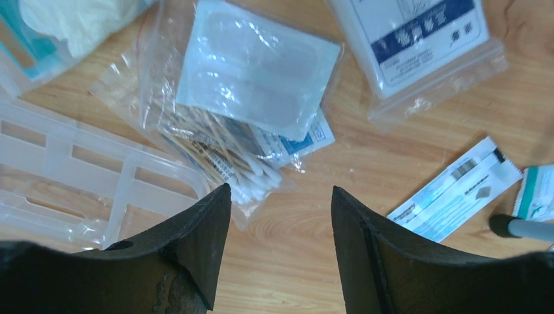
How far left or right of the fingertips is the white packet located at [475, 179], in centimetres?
right by 15.7
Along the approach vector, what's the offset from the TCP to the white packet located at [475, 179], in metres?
0.049
